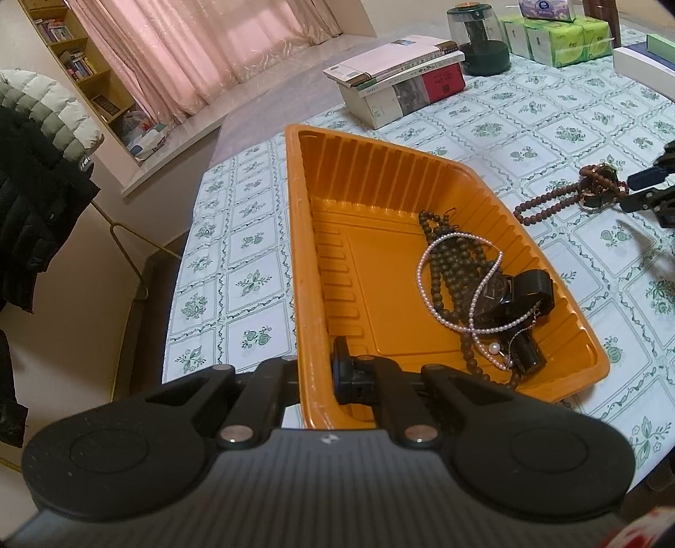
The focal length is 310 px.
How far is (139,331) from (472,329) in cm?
152.9

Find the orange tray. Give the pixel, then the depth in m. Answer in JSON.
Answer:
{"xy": [304, 252], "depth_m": 0.155}

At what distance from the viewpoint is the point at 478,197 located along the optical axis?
0.291 metres

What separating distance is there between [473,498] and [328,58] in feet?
4.837

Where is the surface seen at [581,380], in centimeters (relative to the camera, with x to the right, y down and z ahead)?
(14.9, 6.7, 13.1)

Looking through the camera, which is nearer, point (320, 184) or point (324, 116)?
point (320, 184)

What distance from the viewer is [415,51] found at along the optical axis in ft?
1.569

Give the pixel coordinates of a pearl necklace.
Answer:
(459, 290)

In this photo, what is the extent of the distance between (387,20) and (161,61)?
1431 mm

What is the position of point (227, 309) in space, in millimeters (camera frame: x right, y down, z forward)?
(-131, 55, 388)

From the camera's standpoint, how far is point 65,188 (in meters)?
0.613

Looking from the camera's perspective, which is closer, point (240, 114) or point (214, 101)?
point (240, 114)

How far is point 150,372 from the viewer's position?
113.3cm

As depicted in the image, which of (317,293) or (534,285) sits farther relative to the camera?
(534,285)

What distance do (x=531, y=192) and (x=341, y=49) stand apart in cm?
131.5

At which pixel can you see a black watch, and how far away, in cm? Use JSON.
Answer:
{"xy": [506, 295], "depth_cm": 20.0}

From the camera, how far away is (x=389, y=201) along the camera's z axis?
0.321 m

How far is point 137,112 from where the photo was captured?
1642 mm

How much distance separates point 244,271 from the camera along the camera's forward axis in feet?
1.387

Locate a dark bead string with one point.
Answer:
[443, 269]

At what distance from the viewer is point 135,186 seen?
1.359 meters
